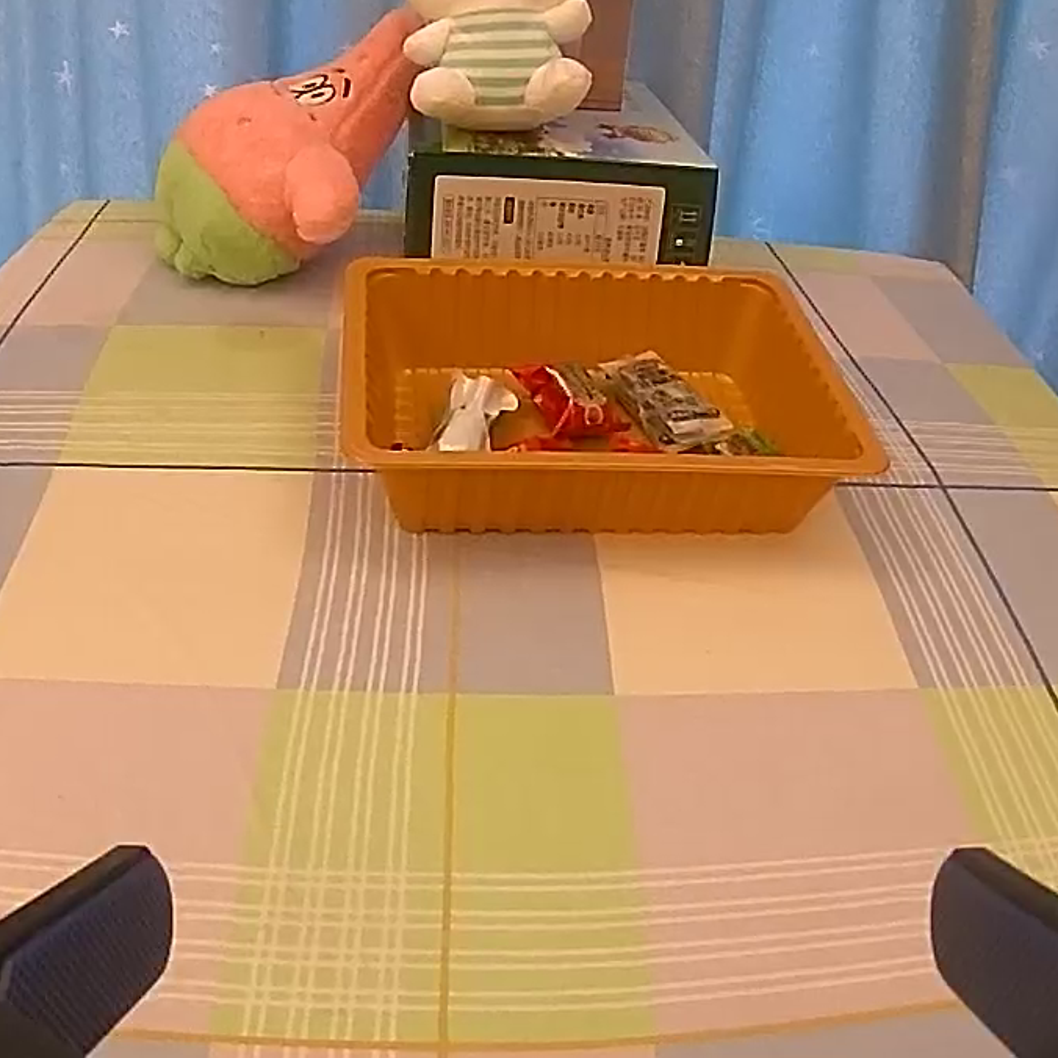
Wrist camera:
Would the orange tray located at (609, 509) make it through a 5.4 inches-wide passage? no
Pick the farther one: the orange tray located at (609, 509) or the green box located at (562, 219). That would be the green box.
Where along the depth axis is the pink plush located at (273, 172), counting from the camera? Round it. 30 inches or so.
Camera distance of the white rabbit plush located at (500, 8)? Round it. 27 inches from the camera.
